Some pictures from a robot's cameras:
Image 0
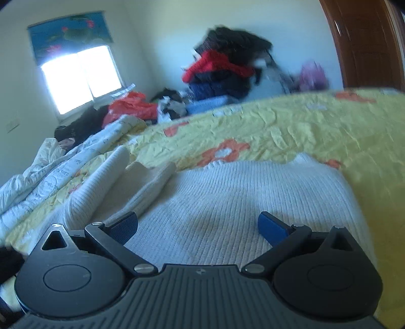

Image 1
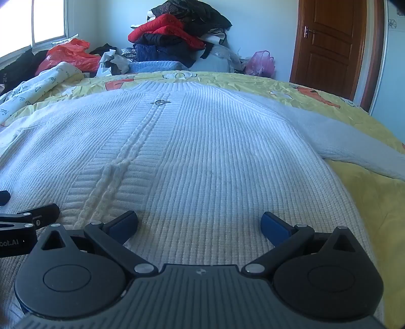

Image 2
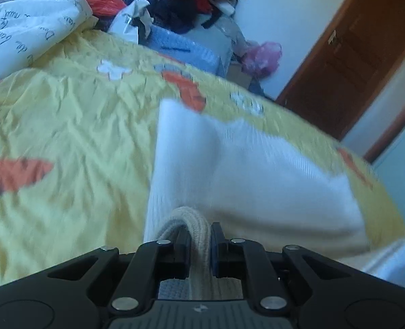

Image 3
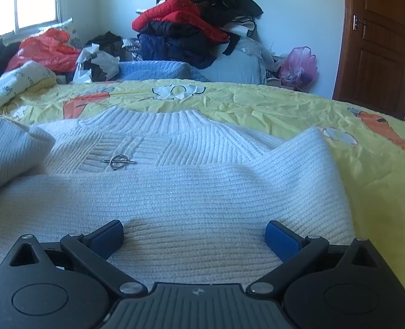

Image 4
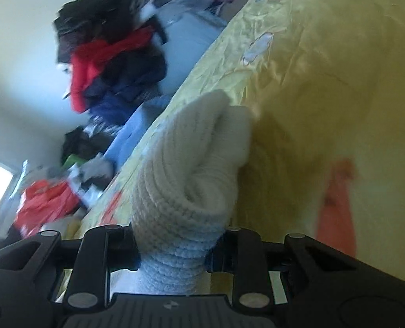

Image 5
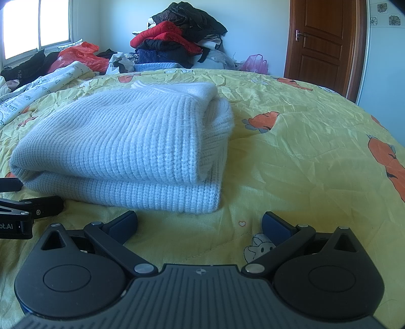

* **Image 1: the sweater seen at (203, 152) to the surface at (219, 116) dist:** 9 cm
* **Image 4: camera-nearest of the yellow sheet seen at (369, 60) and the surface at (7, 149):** The yellow sheet seen at (369, 60)
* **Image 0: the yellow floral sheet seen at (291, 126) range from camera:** 34 cm
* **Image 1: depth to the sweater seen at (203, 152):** 21 cm
